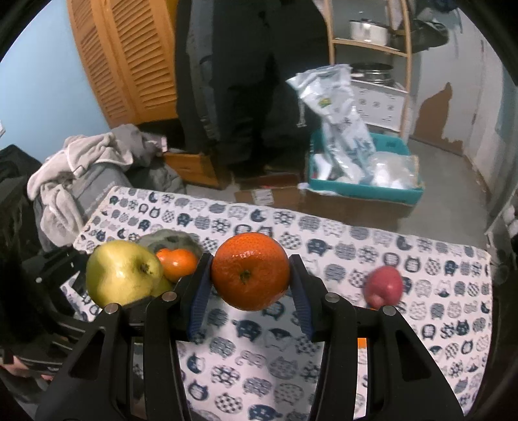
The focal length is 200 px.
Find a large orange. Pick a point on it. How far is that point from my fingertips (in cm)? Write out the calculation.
Where the fingertips would meet: pixel (252, 264), depth ≈ 12.9 cm
Large orange: pixel (251, 270), depth ≈ 9.5 cm
Ahead = object depth - fingertip depth = 9.5 - 12.9 = -3.4 cm
Right of the fingertips ≈ -0.1 cm
Down from the fingertips ≈ -0.7 cm
Straight-line distance = √(ahead² + right² + down²) = √((-3.4)² + (-0.1)² + (-0.7)²) = 3.5 cm
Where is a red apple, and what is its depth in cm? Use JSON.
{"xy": [383, 286], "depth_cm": 23.3}
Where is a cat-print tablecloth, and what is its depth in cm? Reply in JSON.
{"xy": [323, 239], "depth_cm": 35.2}
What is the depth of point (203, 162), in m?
0.909
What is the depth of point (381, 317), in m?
0.060
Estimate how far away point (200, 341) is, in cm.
26.4
